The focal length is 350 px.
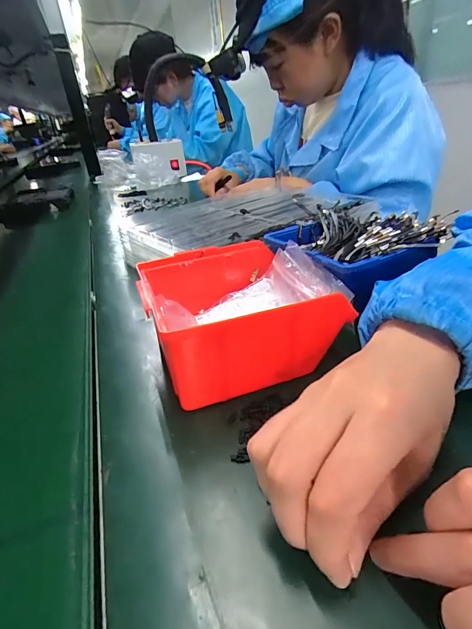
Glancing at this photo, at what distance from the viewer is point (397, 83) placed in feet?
1.75

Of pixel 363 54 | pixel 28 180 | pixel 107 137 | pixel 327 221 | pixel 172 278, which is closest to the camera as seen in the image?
pixel 172 278

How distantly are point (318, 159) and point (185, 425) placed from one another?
1.902 ft

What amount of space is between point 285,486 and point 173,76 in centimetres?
122.3

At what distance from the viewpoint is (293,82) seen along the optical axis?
0.56 m

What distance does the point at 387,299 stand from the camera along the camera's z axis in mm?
222

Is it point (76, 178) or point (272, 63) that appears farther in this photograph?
point (76, 178)

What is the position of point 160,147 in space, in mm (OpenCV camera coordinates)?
(-204, -452, 955)

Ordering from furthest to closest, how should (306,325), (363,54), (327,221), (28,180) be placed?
(28,180), (363,54), (327,221), (306,325)

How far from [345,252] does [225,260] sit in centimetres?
10.5

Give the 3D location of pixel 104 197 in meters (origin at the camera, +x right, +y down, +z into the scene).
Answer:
(-0.330, -0.294, 0.889)

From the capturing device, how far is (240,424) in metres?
0.23

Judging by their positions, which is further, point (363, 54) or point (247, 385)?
point (363, 54)

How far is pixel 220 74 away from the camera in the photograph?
1.932ft

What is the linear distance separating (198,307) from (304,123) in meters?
0.54

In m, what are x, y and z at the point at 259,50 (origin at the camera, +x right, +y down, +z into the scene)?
(0.036, -0.404, 0.542)

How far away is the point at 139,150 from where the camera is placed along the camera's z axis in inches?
35.32

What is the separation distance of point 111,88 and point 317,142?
1.35m

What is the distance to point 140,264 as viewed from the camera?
296 mm

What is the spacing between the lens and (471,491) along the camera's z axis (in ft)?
0.40

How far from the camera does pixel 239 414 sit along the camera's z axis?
0.23m

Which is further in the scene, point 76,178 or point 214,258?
point 76,178

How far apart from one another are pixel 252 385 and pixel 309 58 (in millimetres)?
538
